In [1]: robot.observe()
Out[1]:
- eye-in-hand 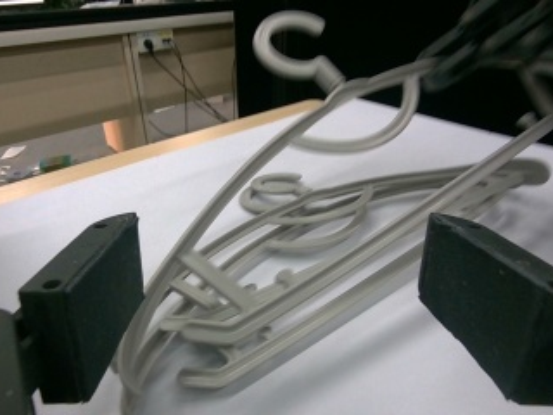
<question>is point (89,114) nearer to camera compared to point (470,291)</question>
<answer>no</answer>
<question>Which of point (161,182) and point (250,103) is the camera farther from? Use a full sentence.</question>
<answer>Between point (161,182) and point (250,103), the object deeper in the scene is point (250,103).</answer>
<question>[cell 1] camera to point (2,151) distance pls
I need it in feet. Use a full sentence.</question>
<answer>Point (2,151) sits 7.0 ft from the camera.</answer>
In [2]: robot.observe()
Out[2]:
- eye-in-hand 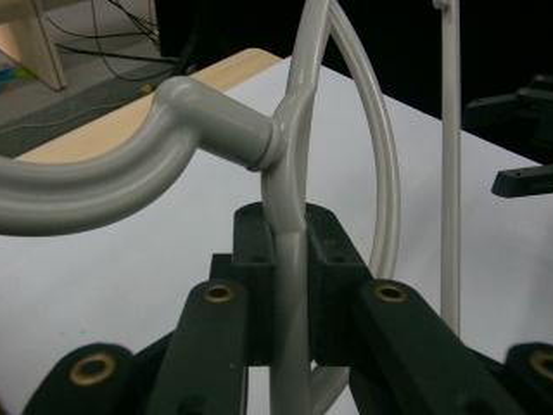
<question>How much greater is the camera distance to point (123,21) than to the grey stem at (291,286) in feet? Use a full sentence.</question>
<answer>Measured from the camera, point (123,21) sits behind the grey stem at (291,286) by 6.2 ft.</answer>
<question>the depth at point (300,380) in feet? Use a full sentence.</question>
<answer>The camera's distance to point (300,380) comes out to 0.3 ft.</answer>
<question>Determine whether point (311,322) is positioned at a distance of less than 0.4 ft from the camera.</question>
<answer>yes</answer>
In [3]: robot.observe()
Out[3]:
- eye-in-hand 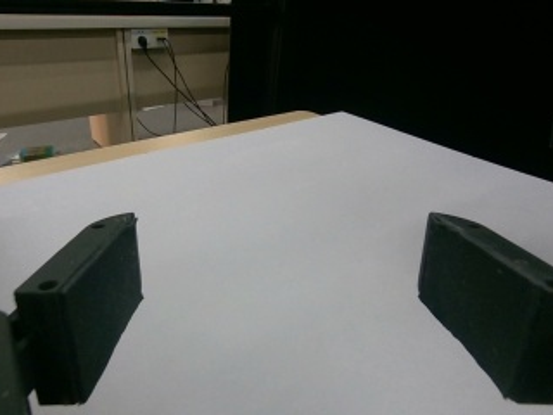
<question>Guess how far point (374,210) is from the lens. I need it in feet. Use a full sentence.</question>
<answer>Point (374,210) appears at a camera distance of 1.3 ft.</answer>
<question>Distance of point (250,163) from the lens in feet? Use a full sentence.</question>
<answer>Point (250,163) is at a depth of 1.6 ft.</answer>
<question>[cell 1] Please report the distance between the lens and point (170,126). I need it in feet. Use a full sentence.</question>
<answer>Seen from the camera, point (170,126) lies at a depth of 6.8 ft.</answer>
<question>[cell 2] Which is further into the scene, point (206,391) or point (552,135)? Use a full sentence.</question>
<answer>In terms of distance to the camera, between point (206,391) and point (552,135) the larger belongs to point (552,135).</answer>
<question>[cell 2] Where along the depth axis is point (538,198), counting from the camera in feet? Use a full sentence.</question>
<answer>Point (538,198) appears at a camera distance of 1.6 ft.</answer>
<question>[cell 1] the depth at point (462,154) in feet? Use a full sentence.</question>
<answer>The camera is separated from point (462,154) by 1.6 ft.</answer>
